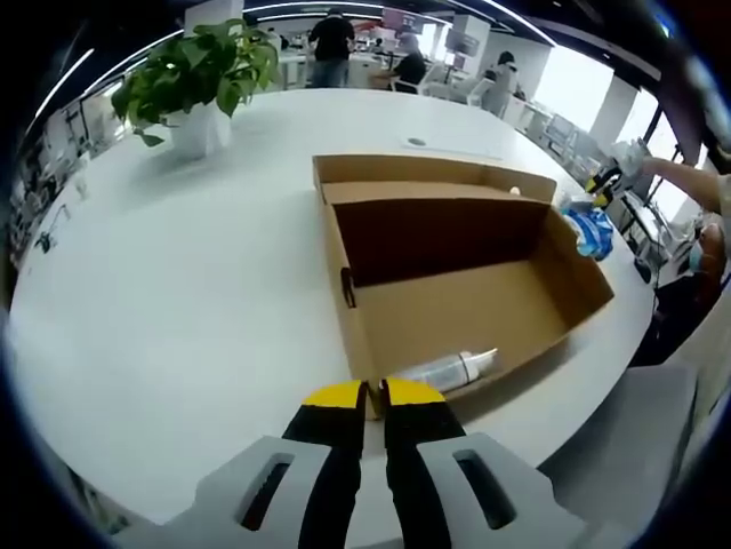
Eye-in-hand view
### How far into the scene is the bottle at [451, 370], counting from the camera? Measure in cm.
Around 17.5 cm

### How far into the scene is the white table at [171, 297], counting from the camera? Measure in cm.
Around 19.9 cm

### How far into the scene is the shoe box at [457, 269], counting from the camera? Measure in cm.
Around 27.3 cm

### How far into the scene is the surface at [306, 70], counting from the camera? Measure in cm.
Around 199.0 cm

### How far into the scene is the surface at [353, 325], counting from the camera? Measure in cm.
Around 13.3 cm

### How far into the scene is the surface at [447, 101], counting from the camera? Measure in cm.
Around 89.9 cm

